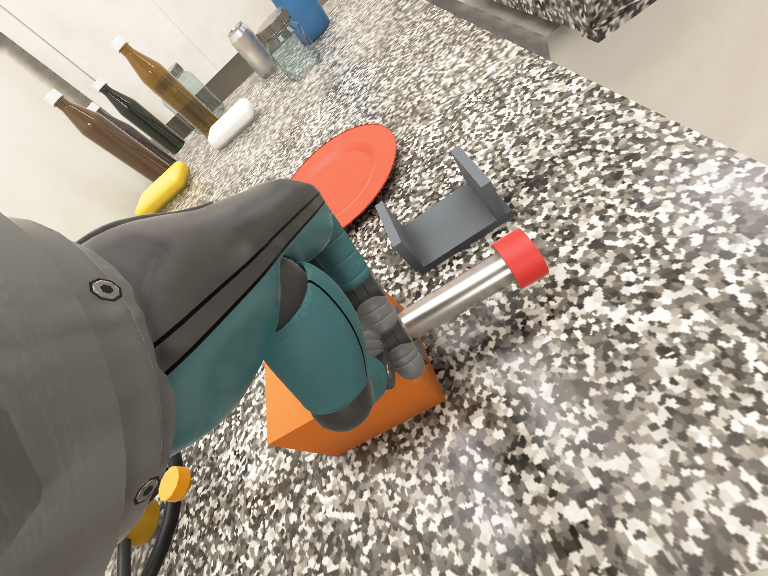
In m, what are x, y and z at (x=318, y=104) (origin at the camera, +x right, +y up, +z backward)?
(-0.122, 0.342, -0.635)

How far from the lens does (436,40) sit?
50.4 cm

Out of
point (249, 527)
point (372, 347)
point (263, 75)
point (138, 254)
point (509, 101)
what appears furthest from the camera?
point (263, 75)

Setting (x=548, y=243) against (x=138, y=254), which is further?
(x=548, y=243)

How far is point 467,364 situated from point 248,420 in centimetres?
22.9

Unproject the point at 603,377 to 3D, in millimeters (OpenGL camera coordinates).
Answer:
(127, -52, -197)

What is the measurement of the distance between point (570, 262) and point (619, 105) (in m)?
0.15

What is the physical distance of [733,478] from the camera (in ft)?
0.50

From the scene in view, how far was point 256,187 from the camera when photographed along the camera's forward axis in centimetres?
11.2

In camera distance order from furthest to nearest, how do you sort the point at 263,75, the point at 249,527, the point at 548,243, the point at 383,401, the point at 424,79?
the point at 263,75
the point at 424,79
the point at 249,527
the point at 548,243
the point at 383,401

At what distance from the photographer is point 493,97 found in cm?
37.1

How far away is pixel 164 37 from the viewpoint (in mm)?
996

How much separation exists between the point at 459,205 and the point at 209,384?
28.4 cm

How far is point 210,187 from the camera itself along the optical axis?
743mm

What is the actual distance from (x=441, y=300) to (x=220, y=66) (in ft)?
4.10

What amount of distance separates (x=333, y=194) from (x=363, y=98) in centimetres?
20.9

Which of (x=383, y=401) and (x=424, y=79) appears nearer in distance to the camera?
(x=383, y=401)

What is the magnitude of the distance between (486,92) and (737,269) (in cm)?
29.6

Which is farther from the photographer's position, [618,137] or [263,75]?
[263,75]

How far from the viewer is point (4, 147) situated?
2.569 ft

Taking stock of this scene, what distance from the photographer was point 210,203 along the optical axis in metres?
0.10

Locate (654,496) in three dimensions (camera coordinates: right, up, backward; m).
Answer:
(0.130, -0.100, -0.164)

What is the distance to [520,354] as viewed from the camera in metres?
0.23
